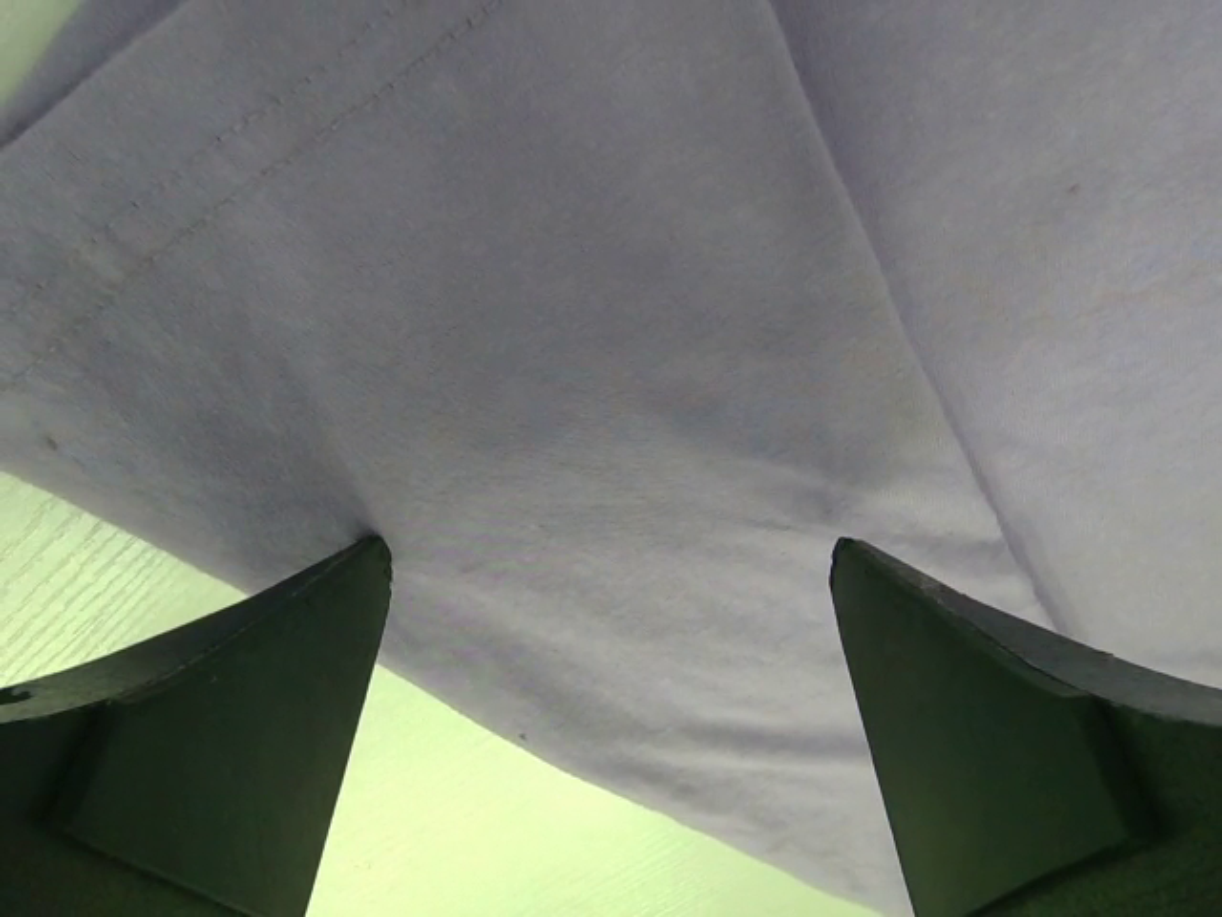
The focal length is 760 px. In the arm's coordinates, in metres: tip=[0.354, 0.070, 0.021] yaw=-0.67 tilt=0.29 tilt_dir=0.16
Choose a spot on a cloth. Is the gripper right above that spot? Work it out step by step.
Cloth: at (621, 304)
Going straight down, the gripper lands at: (587, 531)
Offset right in the picture: about 0.007 m
Offset up in the picture: about 0.051 m
Picture right, in the arm's axes = (cos(yaw), sin(yaw)) = (cos(-0.67), sin(-0.67)) = (0.784, -0.621)
Picture up, in the arm's axes = (-sin(yaw), cos(yaw)) = (0.621, 0.784)
Move = offset right * picture right + offset up * picture up = 0.007 * (0.784, -0.621) + 0.051 * (0.621, 0.784) = (0.037, 0.036) m
Target = tip + move = (0.354, 0.070) + (0.037, 0.036) = (0.391, 0.106) m
Distance to move = sqrt(0.037^2 + 0.036^2) = 0.052 m
Lined up (within 0.02 m)? 0.052 >= 0.02, so no
